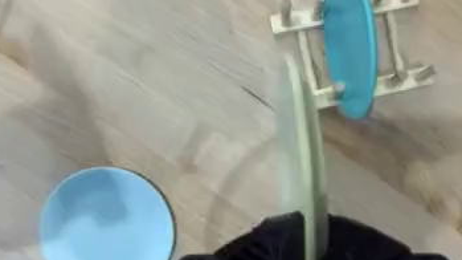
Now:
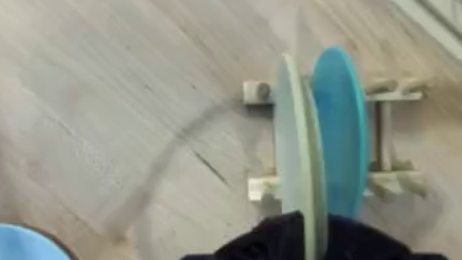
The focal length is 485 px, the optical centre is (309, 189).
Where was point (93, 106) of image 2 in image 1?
[154, 61]
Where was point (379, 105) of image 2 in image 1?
[385, 15]
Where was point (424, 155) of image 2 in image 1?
[430, 53]
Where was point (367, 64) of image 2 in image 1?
out of view
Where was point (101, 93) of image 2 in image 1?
[158, 49]
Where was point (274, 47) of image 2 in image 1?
out of view
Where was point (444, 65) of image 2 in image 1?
out of view
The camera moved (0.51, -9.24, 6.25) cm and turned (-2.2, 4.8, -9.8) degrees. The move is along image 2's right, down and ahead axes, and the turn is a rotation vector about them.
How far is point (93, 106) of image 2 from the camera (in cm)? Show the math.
Match in image 1: (154, 61)
Lens distortion: small
Corrected for the turn = (154, 61) rotated by (2.2, -4.8, 9.8) degrees = (133, 8)
Shift in y = 8 - 106 = -98 px
Pixels from centre = 8 - 189 = -181 px
Depth = (focal length · move down - pixels from centre · move ahead) / shift = (485 · (-9.24) - (-181) · 6.25) / (-98) = (-4481.4 - (-1131.25)) / (-98) = -3350.15 / (-98) = 34.2 cm
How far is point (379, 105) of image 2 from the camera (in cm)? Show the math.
Match in image 1: (385, 15)
Lens distortion: small
Corrected for the turn = (385, 15) rotated by (2.2, -4.8, 9.8) degrees = (375, 8)
Shift in y = 8 - 105 = -97 px
Pixels from centre = 8 - 189 = -181 px
Depth = (focal length · move down - pixels from centre · move ahead) / shift = (485 · (-9.24) - (-181) · 6.25) / (-97) = (-4481.4 - (-1131.25)) / (-97) = -3350.15 / (-97) = 34.5 cm
